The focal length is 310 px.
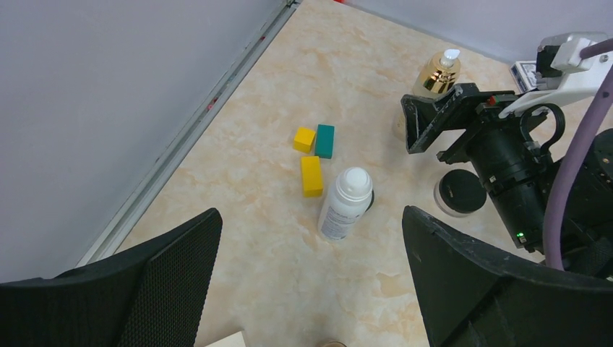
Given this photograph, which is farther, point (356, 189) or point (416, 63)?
point (416, 63)

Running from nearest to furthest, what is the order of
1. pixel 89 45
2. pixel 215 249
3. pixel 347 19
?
pixel 215 249 → pixel 89 45 → pixel 347 19

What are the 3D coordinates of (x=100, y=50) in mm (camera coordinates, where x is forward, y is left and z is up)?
(323, 222, 129)

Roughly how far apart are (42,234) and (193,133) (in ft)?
0.725

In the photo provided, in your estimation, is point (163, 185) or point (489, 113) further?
point (163, 185)

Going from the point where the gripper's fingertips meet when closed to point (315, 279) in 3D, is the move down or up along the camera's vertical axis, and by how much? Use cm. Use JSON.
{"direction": "down", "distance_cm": 11.0}

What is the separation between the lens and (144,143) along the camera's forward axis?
447 mm

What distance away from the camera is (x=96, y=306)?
63mm

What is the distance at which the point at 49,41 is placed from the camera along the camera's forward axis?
0.907ft

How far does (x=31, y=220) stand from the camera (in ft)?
1.089

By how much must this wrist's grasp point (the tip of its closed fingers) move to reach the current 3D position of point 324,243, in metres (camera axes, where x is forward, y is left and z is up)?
(0.254, -0.016, -0.071)

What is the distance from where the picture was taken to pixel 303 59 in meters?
0.538

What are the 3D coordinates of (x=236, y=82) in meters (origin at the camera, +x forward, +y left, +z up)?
(0.522, 0.126, 0.152)

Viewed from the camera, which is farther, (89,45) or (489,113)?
(89,45)

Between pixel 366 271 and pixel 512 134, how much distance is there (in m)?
0.223

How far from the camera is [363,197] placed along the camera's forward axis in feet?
0.919

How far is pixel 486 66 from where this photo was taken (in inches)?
22.00

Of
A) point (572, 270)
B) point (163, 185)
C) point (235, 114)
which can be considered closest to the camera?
point (572, 270)

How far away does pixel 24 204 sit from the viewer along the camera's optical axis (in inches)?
12.50

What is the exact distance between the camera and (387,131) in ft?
1.589

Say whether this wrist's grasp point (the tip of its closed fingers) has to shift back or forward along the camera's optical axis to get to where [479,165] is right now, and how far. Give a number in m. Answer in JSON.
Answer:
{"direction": "forward", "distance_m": 0.154}

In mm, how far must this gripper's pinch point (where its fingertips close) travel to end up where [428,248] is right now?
56

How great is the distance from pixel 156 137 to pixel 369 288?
37.0cm

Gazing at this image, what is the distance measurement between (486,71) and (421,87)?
0.258m

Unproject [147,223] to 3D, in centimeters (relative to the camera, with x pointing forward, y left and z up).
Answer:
(39.8, 21.1, -6.4)

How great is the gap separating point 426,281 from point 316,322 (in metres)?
0.282

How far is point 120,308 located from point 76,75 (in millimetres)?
335
